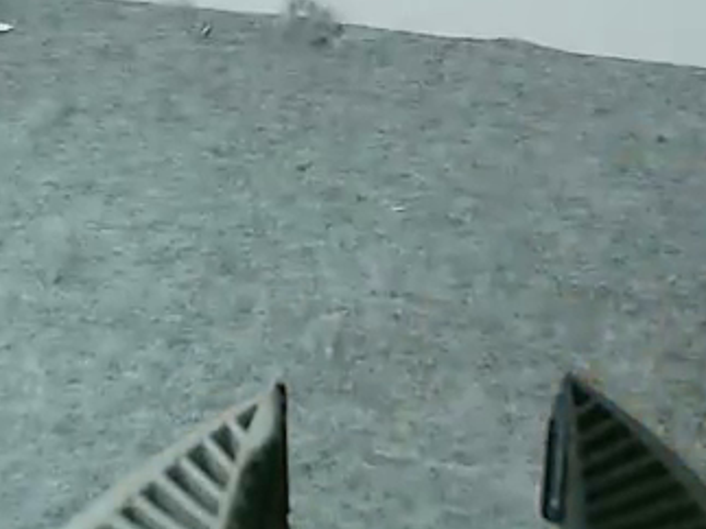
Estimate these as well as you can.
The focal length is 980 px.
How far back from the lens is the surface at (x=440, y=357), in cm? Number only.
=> 33.4
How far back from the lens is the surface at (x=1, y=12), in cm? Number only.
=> 55.4
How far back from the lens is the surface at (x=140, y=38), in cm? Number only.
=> 53.9
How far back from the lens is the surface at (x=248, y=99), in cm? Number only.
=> 48.6
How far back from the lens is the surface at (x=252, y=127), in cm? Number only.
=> 46.3
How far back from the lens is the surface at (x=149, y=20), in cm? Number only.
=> 55.6
